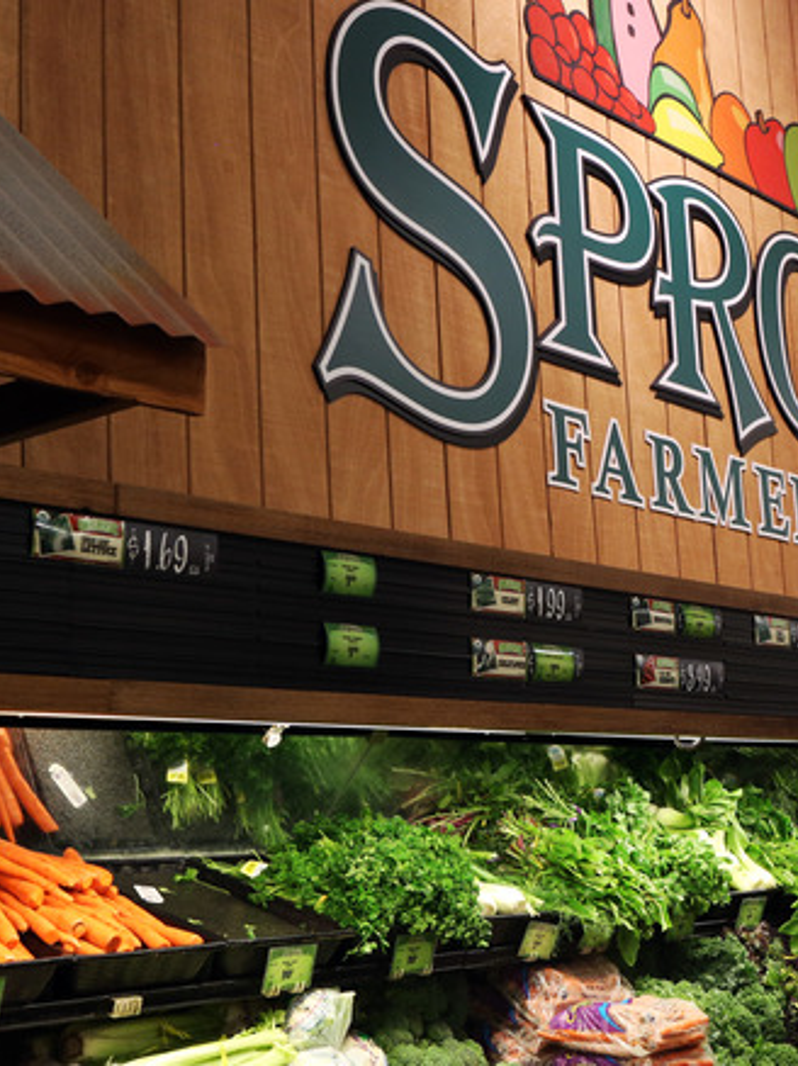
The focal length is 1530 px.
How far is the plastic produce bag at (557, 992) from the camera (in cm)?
356.8
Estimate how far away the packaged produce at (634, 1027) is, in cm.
344.1
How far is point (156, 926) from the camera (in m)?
2.70
